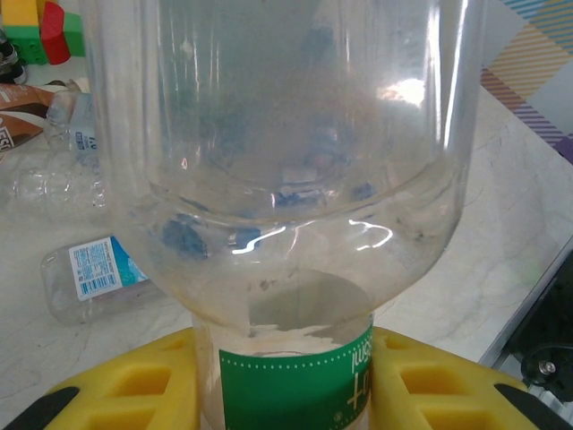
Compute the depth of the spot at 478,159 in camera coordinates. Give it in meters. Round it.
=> 0.48 m.
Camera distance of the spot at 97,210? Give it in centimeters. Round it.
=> 27 cm.
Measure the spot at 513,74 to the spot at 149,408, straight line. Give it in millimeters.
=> 737 mm.
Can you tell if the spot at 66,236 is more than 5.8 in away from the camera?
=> Yes.
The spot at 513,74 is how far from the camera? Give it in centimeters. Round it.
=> 60 cm.
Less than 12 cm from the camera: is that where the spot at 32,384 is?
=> No.
